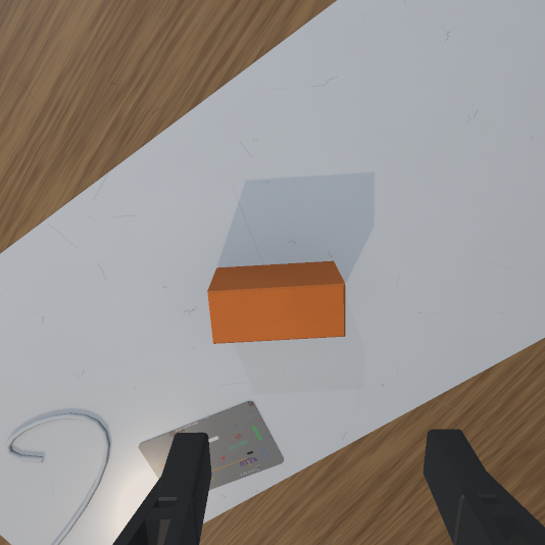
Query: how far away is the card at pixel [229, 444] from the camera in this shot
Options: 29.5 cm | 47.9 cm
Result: 29.5 cm
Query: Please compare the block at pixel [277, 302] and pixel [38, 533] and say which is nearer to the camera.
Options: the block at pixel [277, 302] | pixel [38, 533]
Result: the block at pixel [277, 302]
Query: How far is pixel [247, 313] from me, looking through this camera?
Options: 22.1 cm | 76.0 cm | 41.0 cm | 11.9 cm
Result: 22.1 cm
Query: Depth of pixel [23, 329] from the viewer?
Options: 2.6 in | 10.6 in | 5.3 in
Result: 10.6 in
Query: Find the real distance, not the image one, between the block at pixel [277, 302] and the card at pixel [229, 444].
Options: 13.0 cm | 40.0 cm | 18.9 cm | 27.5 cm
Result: 13.0 cm
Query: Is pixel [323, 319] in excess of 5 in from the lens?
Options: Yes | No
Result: Yes
